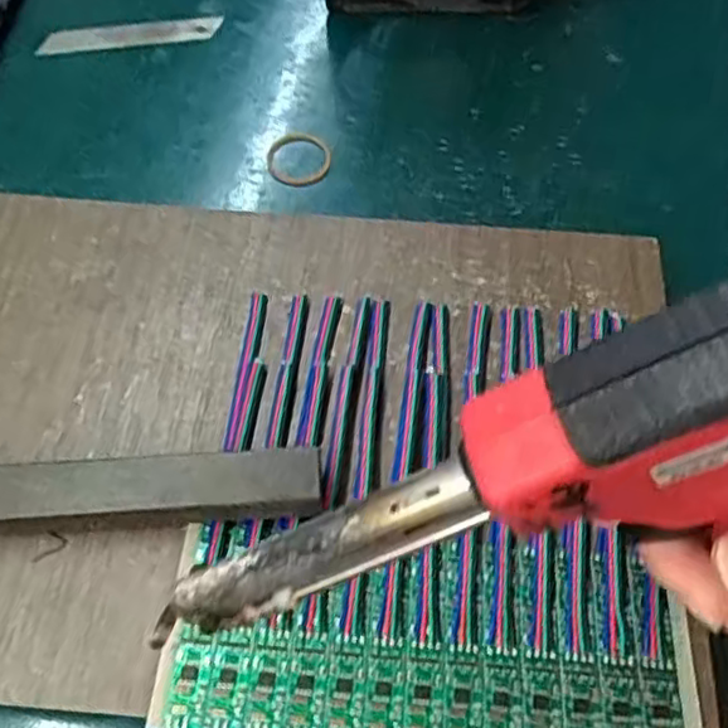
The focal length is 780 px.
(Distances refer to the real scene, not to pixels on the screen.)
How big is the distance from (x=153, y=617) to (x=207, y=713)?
3.6cm

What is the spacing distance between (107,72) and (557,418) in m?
0.36

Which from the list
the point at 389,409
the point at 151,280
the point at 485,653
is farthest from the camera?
the point at 151,280

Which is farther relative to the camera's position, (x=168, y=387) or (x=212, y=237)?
(x=212, y=237)

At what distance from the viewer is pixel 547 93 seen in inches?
16.41

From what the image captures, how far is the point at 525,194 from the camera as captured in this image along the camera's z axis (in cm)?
38.4

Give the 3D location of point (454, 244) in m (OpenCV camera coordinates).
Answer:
(0.038, -0.050, 0.325)

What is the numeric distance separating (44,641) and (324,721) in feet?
0.31

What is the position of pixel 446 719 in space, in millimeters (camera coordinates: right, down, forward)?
(25, 107, 234)

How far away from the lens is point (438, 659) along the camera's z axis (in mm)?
243

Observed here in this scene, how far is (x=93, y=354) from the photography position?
0.30 meters

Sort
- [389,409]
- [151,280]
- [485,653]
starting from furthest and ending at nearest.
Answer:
[151,280] → [389,409] → [485,653]

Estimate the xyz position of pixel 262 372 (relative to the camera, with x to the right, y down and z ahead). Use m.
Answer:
(-0.039, 0.003, 0.295)

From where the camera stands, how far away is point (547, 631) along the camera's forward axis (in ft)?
0.81

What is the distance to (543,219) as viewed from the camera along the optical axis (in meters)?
0.38

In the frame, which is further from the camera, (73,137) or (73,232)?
(73,137)

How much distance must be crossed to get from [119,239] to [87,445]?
0.308 ft

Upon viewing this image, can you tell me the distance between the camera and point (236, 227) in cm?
33.0

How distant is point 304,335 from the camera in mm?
303

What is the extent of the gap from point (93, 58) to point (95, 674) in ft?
1.07

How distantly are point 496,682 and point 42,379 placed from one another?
196mm

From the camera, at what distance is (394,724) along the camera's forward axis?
233 millimetres

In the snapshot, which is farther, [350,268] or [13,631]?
[350,268]
